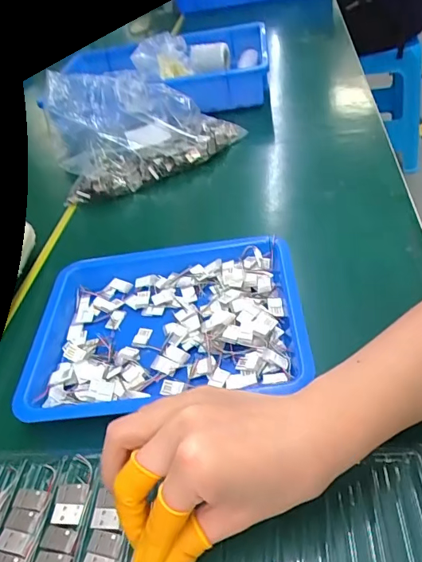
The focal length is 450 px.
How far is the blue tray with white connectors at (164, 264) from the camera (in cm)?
37.3
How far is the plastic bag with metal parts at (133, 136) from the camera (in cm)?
64.6
